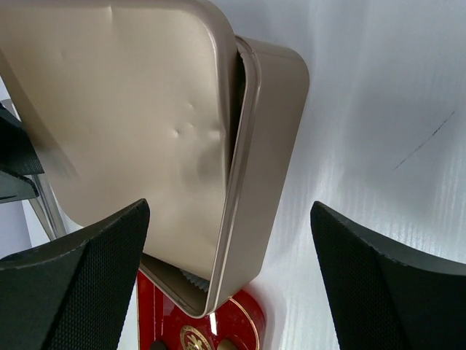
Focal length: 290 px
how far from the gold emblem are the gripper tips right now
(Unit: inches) 9.1 inches
